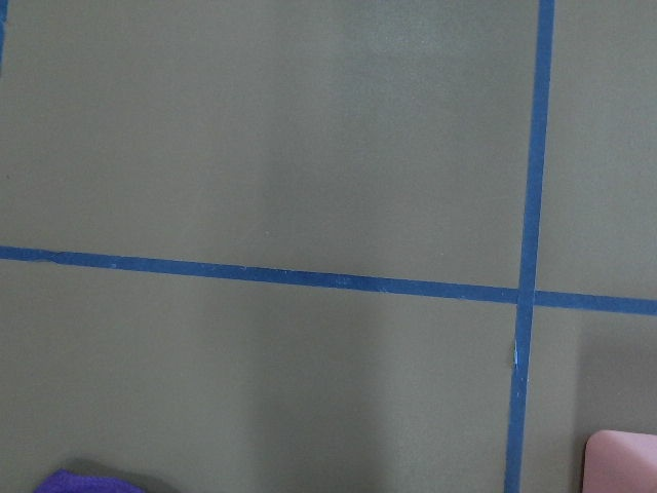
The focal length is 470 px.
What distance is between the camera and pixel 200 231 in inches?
13.39

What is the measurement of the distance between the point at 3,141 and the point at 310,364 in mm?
287

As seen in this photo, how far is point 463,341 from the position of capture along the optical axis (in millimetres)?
317

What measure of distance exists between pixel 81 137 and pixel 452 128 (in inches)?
10.59

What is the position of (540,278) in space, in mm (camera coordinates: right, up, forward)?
(139, -22, 313)

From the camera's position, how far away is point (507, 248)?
0.32 metres

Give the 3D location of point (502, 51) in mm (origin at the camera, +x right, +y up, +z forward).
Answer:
(116, 130, 319)

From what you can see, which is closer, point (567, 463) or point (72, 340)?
point (567, 463)

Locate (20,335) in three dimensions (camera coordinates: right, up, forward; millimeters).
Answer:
(-232, -68, 354)

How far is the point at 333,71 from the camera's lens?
0.33 meters

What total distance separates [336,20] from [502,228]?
184mm

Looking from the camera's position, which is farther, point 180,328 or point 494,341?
point 180,328

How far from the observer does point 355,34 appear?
0.33m

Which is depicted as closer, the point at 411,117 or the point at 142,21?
the point at 411,117

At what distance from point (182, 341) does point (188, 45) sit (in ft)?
0.70

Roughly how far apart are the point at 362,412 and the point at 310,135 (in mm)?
195

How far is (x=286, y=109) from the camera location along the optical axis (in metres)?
0.34

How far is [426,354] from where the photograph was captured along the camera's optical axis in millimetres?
320

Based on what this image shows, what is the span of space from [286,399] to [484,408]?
0.13 m

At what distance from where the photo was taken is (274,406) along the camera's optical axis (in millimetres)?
331

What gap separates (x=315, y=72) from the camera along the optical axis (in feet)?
1.09
